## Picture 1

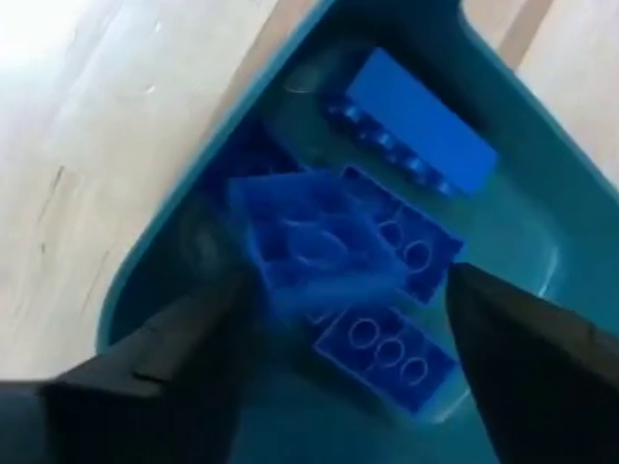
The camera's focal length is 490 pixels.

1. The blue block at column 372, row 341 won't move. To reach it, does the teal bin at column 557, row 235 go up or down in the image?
Down
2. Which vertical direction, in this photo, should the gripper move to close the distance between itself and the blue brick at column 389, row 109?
Up
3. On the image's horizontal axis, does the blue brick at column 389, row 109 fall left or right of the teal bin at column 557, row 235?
Left
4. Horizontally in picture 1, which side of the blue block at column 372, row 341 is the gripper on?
Left
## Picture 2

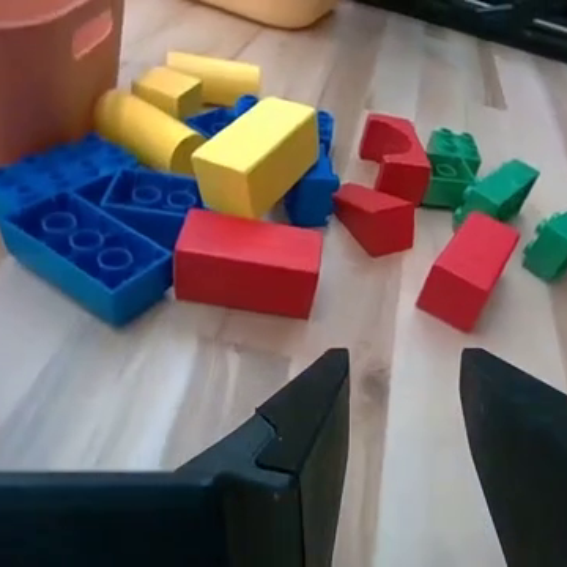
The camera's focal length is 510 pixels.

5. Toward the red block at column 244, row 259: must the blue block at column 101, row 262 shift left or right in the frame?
Right
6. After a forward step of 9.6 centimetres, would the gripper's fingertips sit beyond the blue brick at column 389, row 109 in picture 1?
Yep
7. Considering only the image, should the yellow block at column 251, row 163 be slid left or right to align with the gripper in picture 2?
Right
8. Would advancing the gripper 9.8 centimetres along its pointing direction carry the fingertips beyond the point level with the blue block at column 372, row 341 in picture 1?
Yep
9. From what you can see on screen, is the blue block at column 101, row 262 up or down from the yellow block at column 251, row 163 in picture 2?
Down
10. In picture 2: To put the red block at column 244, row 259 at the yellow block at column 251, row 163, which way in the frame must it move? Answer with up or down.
Up
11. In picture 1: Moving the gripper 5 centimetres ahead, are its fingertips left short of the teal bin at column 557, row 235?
Yep
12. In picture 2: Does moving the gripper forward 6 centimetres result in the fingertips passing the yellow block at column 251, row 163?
Nope
